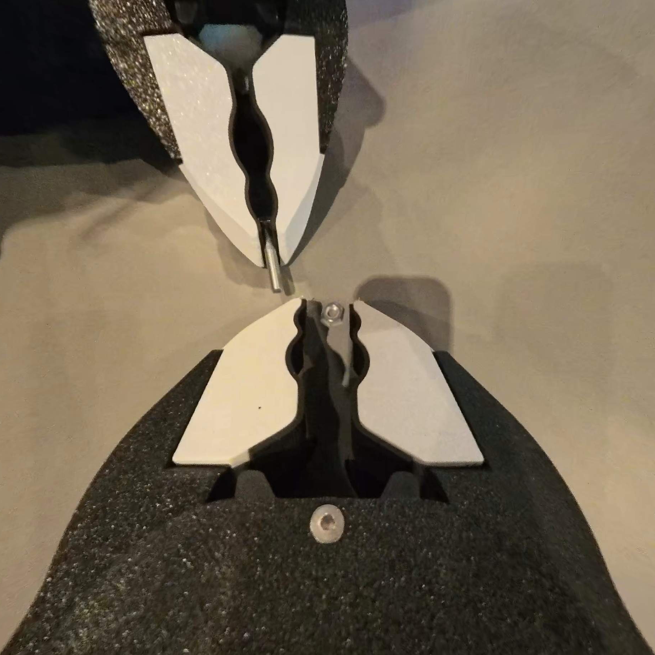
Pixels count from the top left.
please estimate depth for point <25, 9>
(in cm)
Around 14.2 cm.
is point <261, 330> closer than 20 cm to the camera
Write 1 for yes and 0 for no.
1
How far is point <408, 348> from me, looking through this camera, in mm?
95 mm from the camera.
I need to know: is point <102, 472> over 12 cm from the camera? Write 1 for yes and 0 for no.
0
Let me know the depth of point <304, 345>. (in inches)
Around 5.7 in.
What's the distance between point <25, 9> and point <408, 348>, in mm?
Roughly 247 mm.
